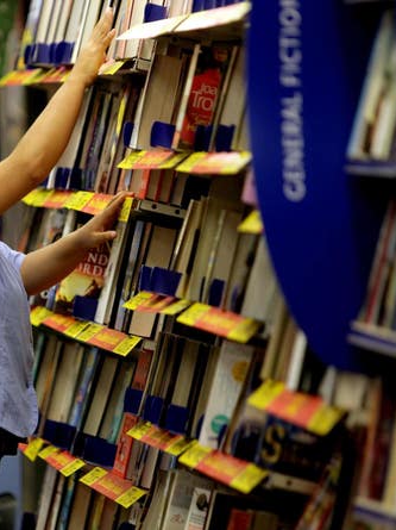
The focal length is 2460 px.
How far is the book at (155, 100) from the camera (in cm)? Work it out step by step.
Opposite edges: (168, 55), (147, 148)
Physical span ≈ 28.0 cm
Span in pixels = √((168 − 147)² + (148 − 55)²) = 95 px
Depth = focal length × physical span / span in pixels = 2460 × 28.0 / 95 = 725.1 cm
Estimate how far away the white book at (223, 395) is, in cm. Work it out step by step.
Opposite edges: (239, 343), (211, 448)
Physical span ≈ 27.5 cm
Span in pixels = √((239 − 211)² + (448 − 343)²) = 109 px
Depth = focal length × physical span / span in pixels = 2460 × 27.5 / 109 = 620.6 cm
